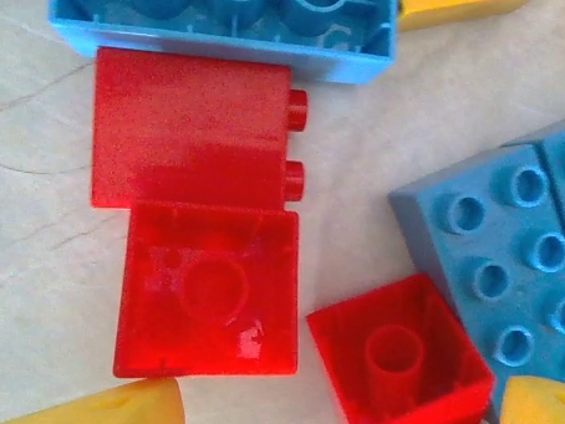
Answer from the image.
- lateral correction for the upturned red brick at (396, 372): Right
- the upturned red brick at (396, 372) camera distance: 4in
